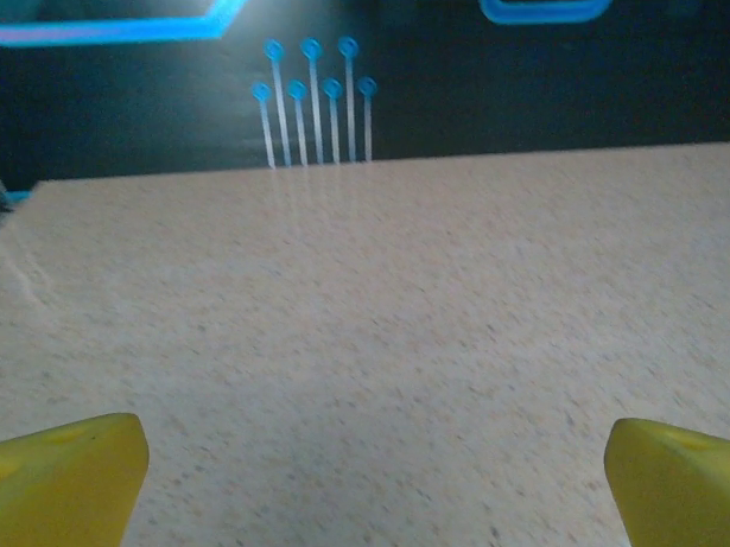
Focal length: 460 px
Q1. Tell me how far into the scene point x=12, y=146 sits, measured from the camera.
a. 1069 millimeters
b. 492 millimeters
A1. b

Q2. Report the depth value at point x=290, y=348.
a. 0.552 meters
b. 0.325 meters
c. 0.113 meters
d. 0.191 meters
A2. b

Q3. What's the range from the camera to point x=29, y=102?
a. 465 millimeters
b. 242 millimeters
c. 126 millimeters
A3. a

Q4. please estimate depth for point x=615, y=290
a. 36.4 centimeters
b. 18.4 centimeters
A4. a

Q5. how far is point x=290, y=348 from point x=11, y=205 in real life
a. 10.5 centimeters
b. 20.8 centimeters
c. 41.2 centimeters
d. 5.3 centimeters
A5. c

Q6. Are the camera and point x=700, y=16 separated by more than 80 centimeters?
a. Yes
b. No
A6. b

